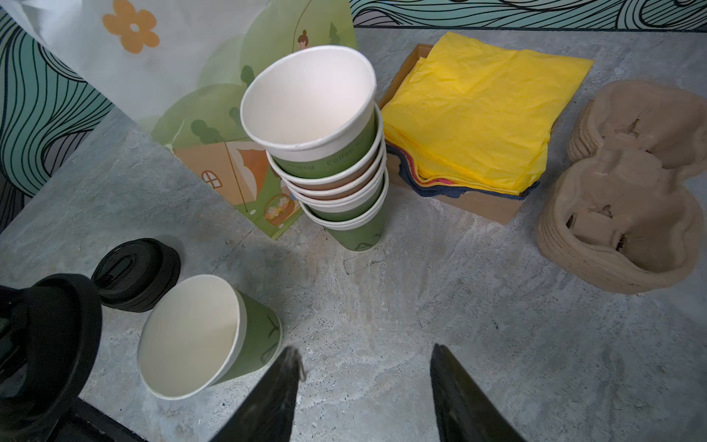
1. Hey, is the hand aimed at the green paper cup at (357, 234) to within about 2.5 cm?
nope
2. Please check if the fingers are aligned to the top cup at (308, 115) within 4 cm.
nope
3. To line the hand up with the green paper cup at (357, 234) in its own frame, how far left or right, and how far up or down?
left by 0.4 cm, down by 3.8 cm
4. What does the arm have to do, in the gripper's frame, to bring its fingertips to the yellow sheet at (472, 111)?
right by 14.9 cm, up by 5.9 cm, forward by 30.0 cm
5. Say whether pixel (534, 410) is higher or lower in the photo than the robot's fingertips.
lower
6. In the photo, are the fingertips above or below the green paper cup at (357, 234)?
below
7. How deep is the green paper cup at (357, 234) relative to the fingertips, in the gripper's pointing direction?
roughly 15.7 cm
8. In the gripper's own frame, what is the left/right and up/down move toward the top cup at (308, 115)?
left by 4.3 cm, up by 6.8 cm
